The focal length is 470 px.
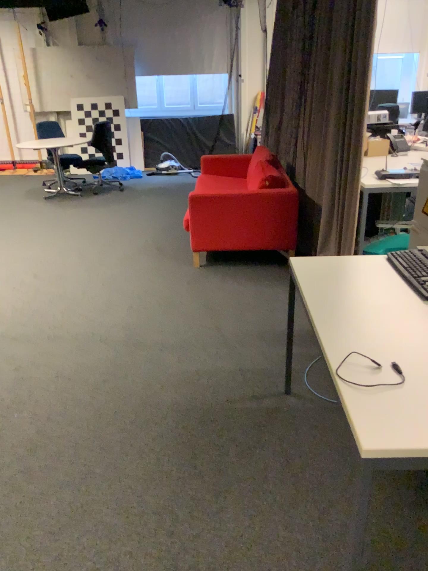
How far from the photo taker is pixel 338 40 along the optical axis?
3.35m

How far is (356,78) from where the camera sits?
9.27ft

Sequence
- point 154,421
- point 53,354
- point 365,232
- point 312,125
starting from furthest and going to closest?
point 365,232 > point 312,125 > point 53,354 > point 154,421

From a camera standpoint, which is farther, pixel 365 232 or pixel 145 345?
pixel 365 232

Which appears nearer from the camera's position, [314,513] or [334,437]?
[314,513]

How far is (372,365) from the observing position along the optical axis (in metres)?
1.31

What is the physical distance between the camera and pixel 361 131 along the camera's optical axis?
295 centimetres

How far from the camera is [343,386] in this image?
123cm

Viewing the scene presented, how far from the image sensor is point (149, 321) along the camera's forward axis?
3.13 m

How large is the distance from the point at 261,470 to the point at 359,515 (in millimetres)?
850

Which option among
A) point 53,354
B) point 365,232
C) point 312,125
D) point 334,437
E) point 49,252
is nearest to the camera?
point 334,437

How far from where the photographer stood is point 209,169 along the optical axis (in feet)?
15.6

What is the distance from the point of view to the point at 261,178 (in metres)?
4.24

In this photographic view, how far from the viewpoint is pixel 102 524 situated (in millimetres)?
1704

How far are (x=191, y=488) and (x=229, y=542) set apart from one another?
267 mm

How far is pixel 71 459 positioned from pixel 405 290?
1.52 m

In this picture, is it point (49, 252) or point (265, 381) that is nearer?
point (265, 381)

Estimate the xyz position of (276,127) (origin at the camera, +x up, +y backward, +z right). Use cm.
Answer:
(133, -414, 56)

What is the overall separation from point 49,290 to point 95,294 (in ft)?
1.30

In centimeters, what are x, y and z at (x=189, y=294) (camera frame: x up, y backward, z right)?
(-11, -350, -17)

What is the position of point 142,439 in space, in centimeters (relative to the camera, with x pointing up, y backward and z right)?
(-71, -210, -31)

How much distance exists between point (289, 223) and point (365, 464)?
117 inches

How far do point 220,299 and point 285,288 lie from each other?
19.8 inches
